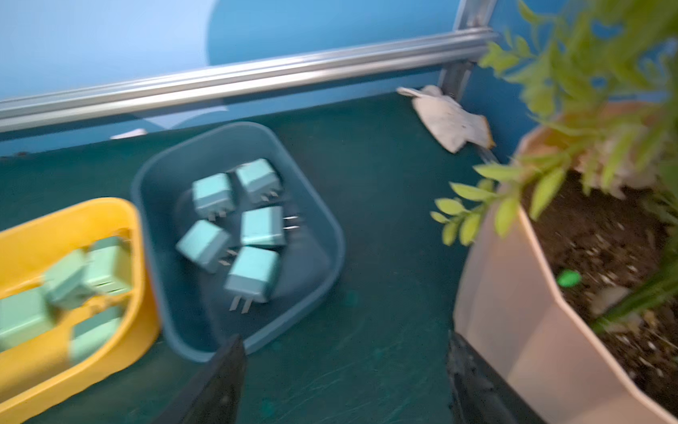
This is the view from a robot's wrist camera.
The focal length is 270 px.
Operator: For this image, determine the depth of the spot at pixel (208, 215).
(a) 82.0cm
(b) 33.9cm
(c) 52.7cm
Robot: b
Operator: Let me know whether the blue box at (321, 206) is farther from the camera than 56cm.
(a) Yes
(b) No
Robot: b
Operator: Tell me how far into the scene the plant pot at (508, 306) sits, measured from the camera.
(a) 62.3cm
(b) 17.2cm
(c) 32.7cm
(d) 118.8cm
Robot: b
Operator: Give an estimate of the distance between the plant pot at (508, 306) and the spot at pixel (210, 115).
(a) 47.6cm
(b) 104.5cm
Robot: a
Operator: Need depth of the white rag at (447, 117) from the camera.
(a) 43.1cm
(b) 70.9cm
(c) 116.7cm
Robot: a
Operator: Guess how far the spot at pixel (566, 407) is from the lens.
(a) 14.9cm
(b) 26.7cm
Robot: a
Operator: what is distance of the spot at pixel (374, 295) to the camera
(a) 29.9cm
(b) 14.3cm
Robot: a
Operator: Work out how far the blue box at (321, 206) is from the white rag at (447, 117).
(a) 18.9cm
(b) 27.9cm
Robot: b
